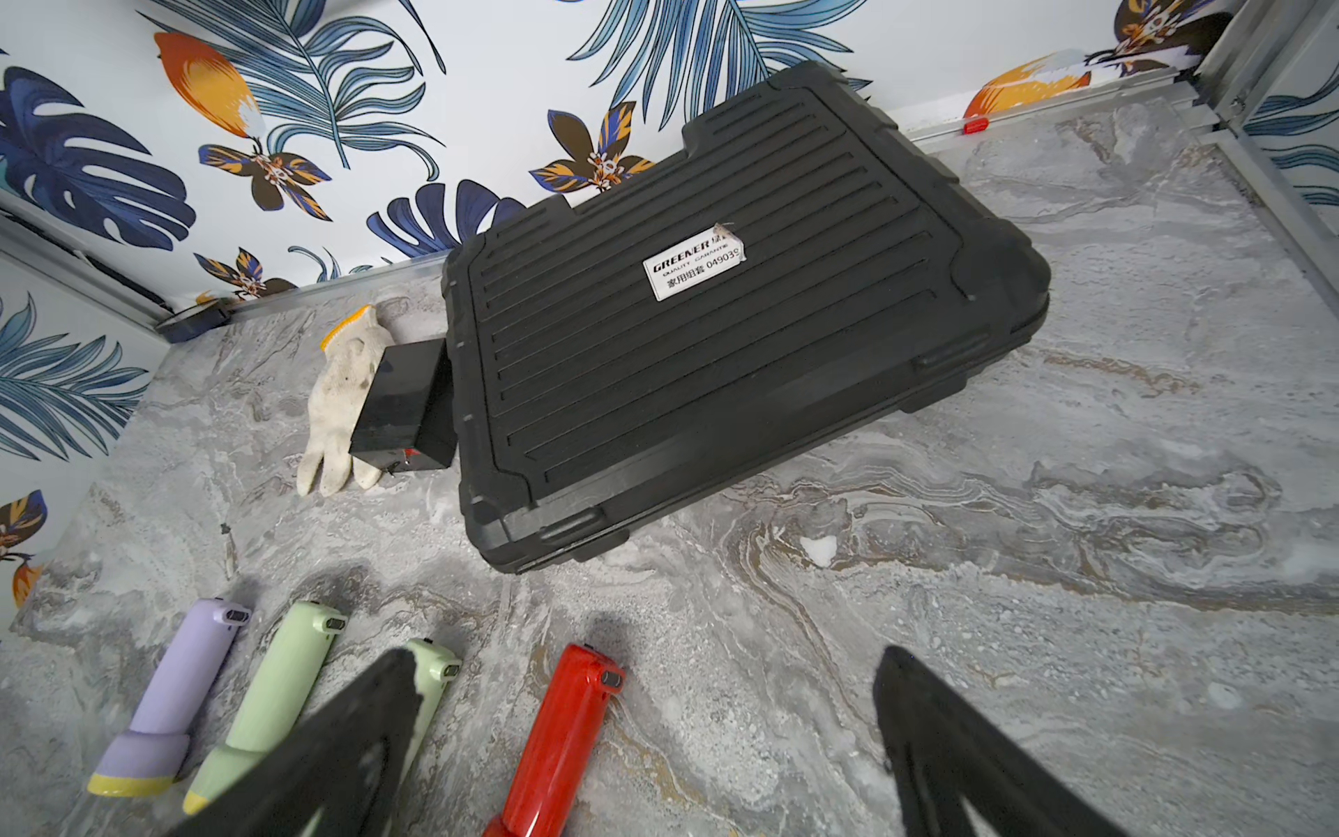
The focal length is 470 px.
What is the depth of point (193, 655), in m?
0.365
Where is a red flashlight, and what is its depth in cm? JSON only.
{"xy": [588, 678], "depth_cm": 26.5}
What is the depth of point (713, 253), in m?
0.320
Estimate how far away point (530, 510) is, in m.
0.276
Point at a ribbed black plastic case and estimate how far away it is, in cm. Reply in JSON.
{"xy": [625, 399], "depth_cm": 28.9}
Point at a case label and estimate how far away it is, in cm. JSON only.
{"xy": [708, 254], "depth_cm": 32.1}
